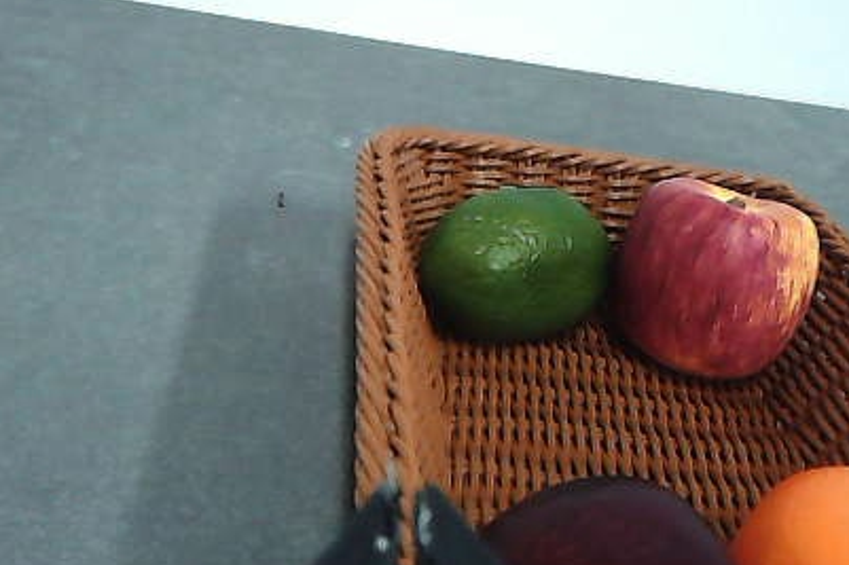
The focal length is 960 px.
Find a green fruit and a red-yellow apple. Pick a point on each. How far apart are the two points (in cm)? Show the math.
Green fruit: pixel (517, 257), depth: about 33.9 cm
Red-yellow apple: pixel (718, 265), depth: about 33.6 cm
Difference in the image plane: about 7.0 cm
Depth difference = 33.9 - 33.6 = 0.3 cm
Straight-line distance = sqrt(difference in the image plane^2 + depth difference^2) = sqrt(7.0^2 + 0.3^2) = 7.0 cm
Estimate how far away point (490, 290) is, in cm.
33.9
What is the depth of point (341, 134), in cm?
55.5
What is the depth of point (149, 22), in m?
0.67
